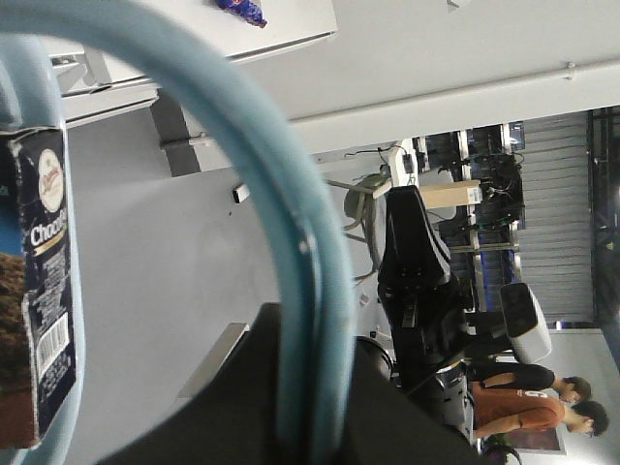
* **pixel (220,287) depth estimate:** 196 cm
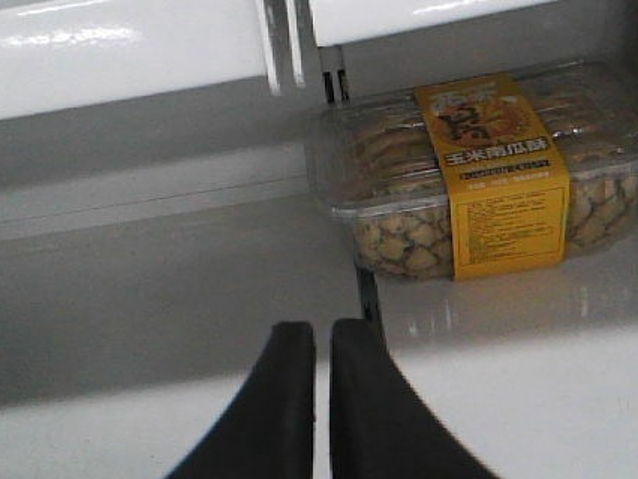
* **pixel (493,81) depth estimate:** 55 cm
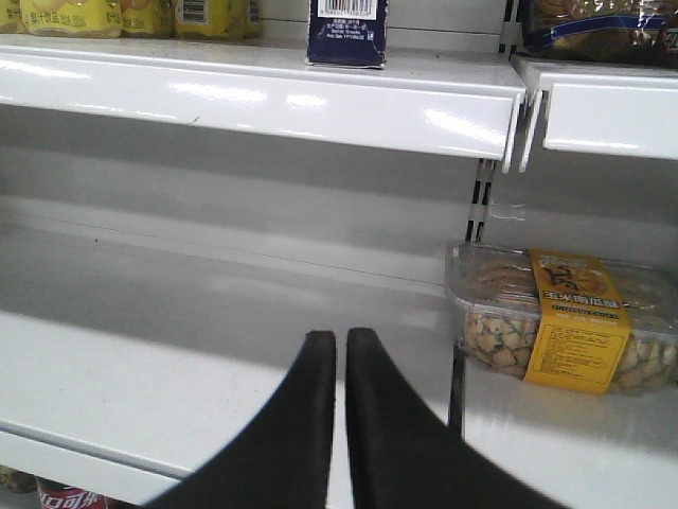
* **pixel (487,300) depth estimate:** 49 cm
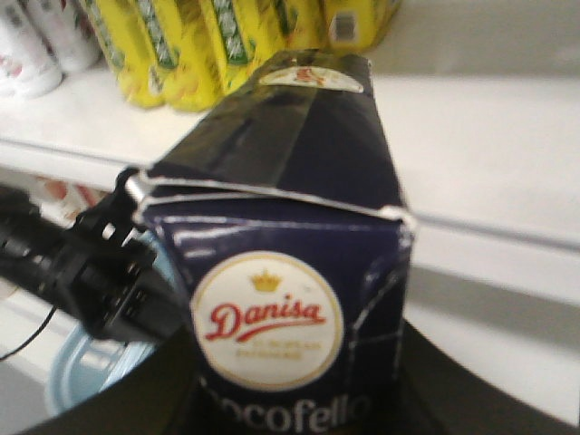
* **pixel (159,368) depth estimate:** 8 cm
